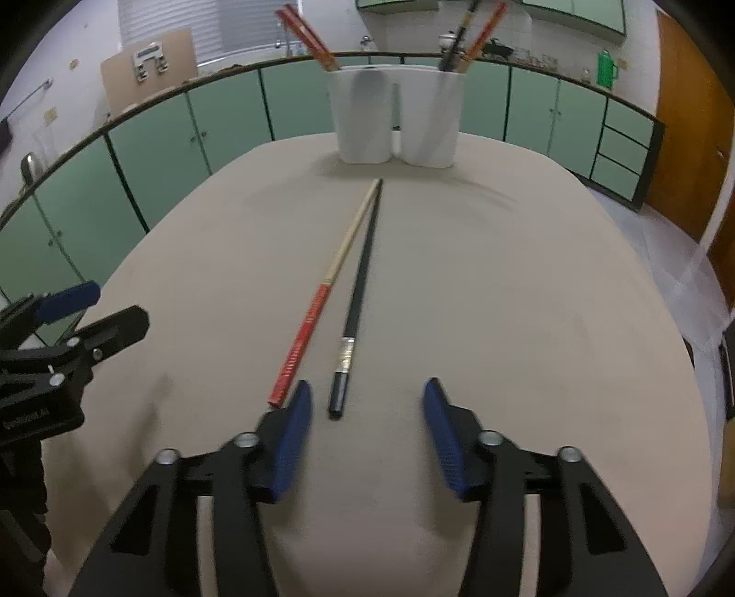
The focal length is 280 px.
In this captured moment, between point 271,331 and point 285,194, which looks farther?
point 285,194

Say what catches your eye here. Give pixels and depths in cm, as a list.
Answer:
- white two-compartment holder (364,116): 25.5 cm

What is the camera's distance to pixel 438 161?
0.940 ft

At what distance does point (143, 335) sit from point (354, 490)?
12.7 centimetres

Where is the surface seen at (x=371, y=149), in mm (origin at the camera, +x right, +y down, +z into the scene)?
(4, -191, 291)

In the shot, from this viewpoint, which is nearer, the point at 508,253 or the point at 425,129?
the point at 508,253

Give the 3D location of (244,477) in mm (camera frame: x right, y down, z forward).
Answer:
(-33, 45, 62)

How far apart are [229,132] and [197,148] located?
202 mm

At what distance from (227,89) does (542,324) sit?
5.372 feet

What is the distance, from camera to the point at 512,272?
17.2cm

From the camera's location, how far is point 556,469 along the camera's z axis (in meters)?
0.06

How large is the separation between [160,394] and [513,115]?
7.783ft

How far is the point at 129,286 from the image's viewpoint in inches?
7.96

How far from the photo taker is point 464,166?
29.4cm

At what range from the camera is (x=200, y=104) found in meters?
0.92

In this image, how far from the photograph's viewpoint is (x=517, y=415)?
112 mm

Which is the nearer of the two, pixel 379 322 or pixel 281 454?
pixel 281 454

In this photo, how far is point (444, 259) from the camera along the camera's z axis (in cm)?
18.4
